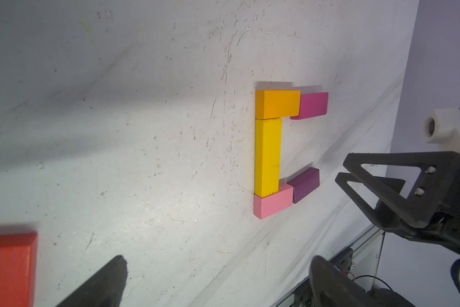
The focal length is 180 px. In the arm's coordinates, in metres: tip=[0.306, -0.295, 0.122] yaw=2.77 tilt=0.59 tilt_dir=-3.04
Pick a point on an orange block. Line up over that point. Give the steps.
Orange block: at (3, 281)
Going straight down, the gripper lands at: (166, 196)
Gap right in the image: about -0.114 m
Gap up in the image: about -0.028 m
Image right, in the arm's axes = (cos(yaw), sin(yaw)) = (cos(2.77), sin(2.77)) = (-0.932, 0.363)
Image up, in the arm's axes = (-sin(yaw), cos(yaw)) = (-0.363, -0.932)
Move = gap right * image right + gap up * image up = -0.114 * (-0.932, 0.363) + (-0.028) * (-0.363, -0.932) = (0.116, -0.015) m
New position = tip + move = (0.306, -0.295) + (0.116, -0.015) = (0.422, -0.310) m
Distance to move = sqrt(0.116^2 + (-0.015)^2) = 0.117 m
Lined up to begin with (within 0.02 m)? 0.117 >= 0.02, so no
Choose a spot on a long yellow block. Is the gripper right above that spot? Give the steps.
Long yellow block: at (267, 127)
Going straight down, the gripper lands at: (166, 196)
Gap right in the image: about 0.113 m
Gap up in the image: about 0.061 m
Image right, in the arm's axes = (cos(yaw), sin(yaw)) = (cos(2.77), sin(2.77)) = (-0.932, 0.363)
Image up, in the arm's axes = (-sin(yaw), cos(yaw)) = (-0.363, -0.932)
Move = gap right * image right + gap up * image up = 0.113 * (-0.932, 0.363) + 0.061 * (-0.363, -0.932) = (-0.127, -0.016) m
New position = tip + move = (0.306, -0.295) + (-0.127, -0.016) = (0.179, -0.311) m
Distance to move = sqrt((-0.127)^2 + (-0.016)^2) = 0.128 m
Lined up (within 0.02 m)? 0.128 >= 0.02, so no
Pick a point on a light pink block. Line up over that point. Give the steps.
Light pink block: at (276, 202)
Going straight down, the gripper lands at: (166, 196)
Gap right in the image: about 0.141 m
Gap up in the image: about -0.032 m
Image right, in the arm's axes = (cos(yaw), sin(yaw)) = (cos(2.77), sin(2.77)) = (-0.932, 0.363)
Image up, in the arm's axes = (-sin(yaw), cos(yaw)) = (-0.363, -0.932)
Move = gap right * image right + gap up * image up = 0.141 * (-0.932, 0.363) + (-0.032) * (-0.363, -0.932) = (-0.120, 0.081) m
New position = tip + move = (0.306, -0.295) + (-0.120, 0.081) = (0.186, -0.214) m
Distance to move = sqrt((-0.120)^2 + 0.081^2) = 0.145 m
Lined up to begin with (within 0.02 m)? 0.145 >= 0.02, so no
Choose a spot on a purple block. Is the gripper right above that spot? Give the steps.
Purple block: at (305, 182)
Going straight down, the gripper lands at: (166, 196)
Gap right in the image: about 0.202 m
Gap up in the image: about -0.017 m, ignoring height (the point only appears above the landing spot because of the viewpoint)
Image right, in the arm's axes = (cos(yaw), sin(yaw)) = (cos(2.77), sin(2.77)) = (-0.932, 0.363)
Image up, in the arm's axes = (-sin(yaw), cos(yaw)) = (-0.363, -0.932)
Move = gap right * image right + gap up * image up = 0.202 * (-0.932, 0.363) + (-0.017) * (-0.363, -0.932) = (-0.182, 0.089) m
New position = tip + move = (0.306, -0.295) + (-0.182, 0.089) = (0.124, -0.206) m
Distance to move = sqrt((-0.182)^2 + 0.089^2) = 0.203 m
Lined up (within 0.02 m)? 0.203 >= 0.02, so no
